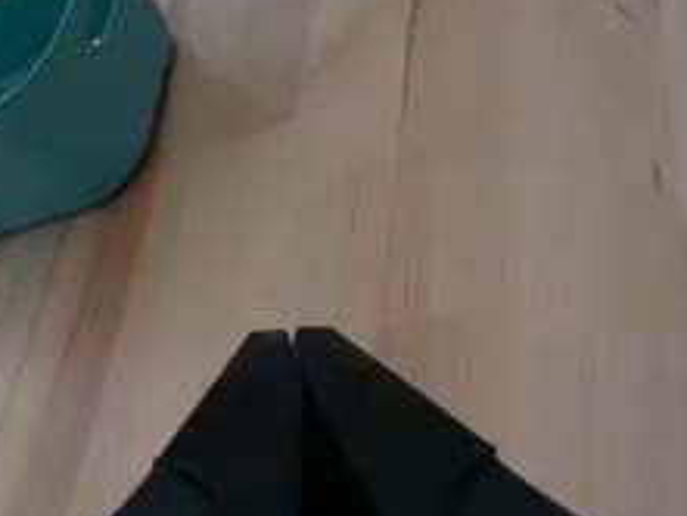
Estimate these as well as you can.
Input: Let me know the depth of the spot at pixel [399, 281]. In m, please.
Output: 0.337 m
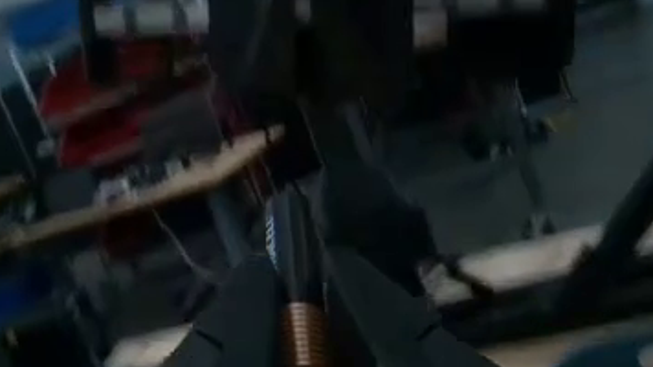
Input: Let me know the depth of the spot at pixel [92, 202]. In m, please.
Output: 2.628 m
